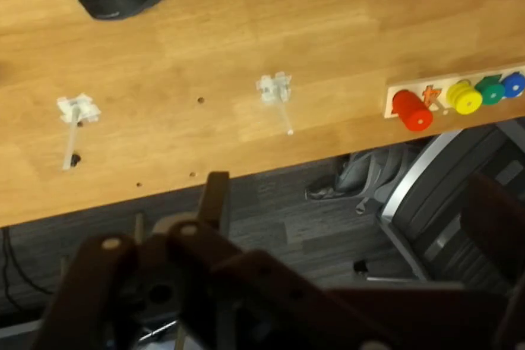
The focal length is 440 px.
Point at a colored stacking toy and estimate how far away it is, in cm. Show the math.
Location: (417, 117)
Opposite edges: (397, 93), (425, 128)
Apparent span = √((425 − 397)² + (128 − 93)²) = 45 px
Real span ≈ 6.3 cm
Depth = focal length × real span / apparent span = 440 × 6.3 / 45 = 61.6 cm
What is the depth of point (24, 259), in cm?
176.7
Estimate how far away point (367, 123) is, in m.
0.65
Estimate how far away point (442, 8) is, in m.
0.55
